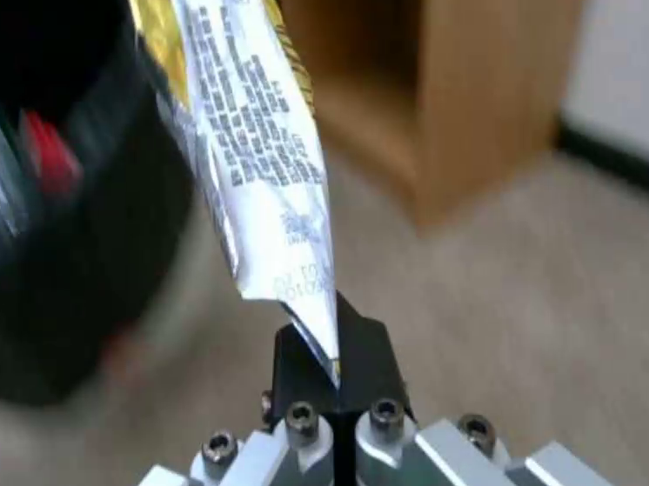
Kindly provide the distance between the point at 229,103 and the point at 621,314. (in metres)
Answer:
0.61
Kindly provide the distance between the point at 509,85 and the point at 15,482. (in metres)
Answer:
0.72
Kindly provide the distance between the point at 228,218 and the point at 528,154. (in metres)
Answer:
0.65
What's the distance to the point at 528,154 from the camera position? (in metres)
Answer:
0.67
What distance is the point at 621,314 from the camera at? (in metres)
Answer:
0.57
Which is nearest the camera out of the point at 15,482 and the point at 509,85?
Answer:
point at 15,482
Give the depth of the point at 177,41 relative to the camera. (in metres)
Answer:
0.12
